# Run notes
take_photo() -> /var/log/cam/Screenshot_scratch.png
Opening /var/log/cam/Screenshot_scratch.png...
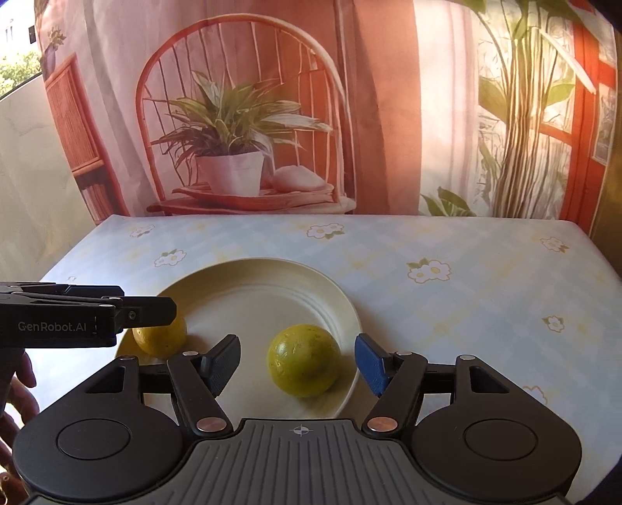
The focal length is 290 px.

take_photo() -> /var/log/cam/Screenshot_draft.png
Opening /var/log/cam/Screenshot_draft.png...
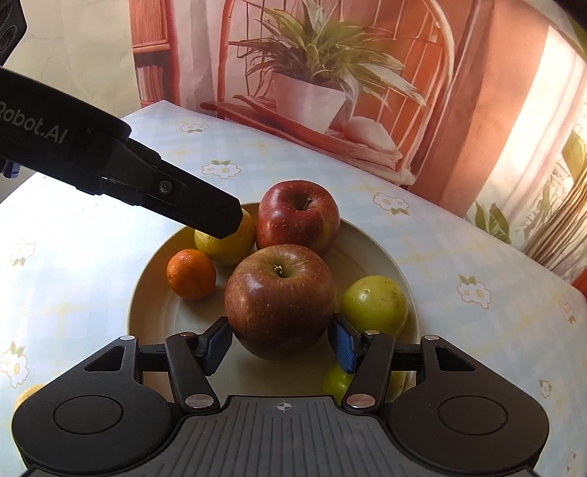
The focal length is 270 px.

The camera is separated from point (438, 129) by three hundred twenty-four millimetres.
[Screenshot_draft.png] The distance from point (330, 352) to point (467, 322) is one hundred thirty-six millimetres.
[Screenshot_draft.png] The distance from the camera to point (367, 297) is one hundred fifty-nine millimetres.
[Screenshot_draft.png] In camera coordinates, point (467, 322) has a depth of one hundred ninety-eight millimetres.
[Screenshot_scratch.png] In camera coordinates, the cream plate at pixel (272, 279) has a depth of two hundred sixty-three millimetres.
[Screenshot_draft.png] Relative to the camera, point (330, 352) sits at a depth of one hundred seventy-four millimetres.
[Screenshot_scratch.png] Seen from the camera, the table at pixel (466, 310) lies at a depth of two hundred seventeen millimetres.
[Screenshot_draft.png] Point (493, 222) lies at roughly three hundred sixty-five millimetres from the camera.
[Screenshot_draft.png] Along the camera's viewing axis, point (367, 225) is two hundred sixty-four millimetres out.
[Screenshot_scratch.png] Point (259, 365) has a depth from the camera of two hundred five millimetres.
